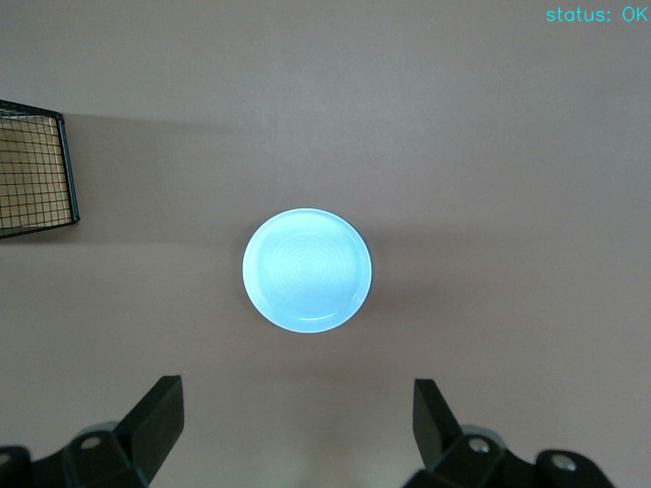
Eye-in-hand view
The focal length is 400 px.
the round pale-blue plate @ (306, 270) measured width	19 cm
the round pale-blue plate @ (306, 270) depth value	58 cm
